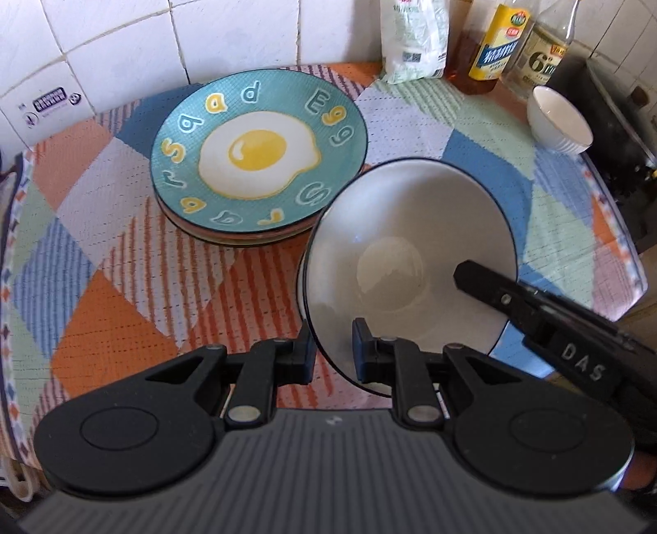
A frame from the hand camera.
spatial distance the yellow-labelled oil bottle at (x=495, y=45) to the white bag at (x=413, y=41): 11.6 centimetres
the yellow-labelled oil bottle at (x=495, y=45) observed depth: 29.1 centimetres
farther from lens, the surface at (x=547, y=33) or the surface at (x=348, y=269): the surface at (x=547, y=33)
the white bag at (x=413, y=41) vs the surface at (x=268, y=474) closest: the surface at (x=268, y=474)
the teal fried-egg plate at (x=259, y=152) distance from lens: 27.0 centimetres
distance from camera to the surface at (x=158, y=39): 25.6 centimetres
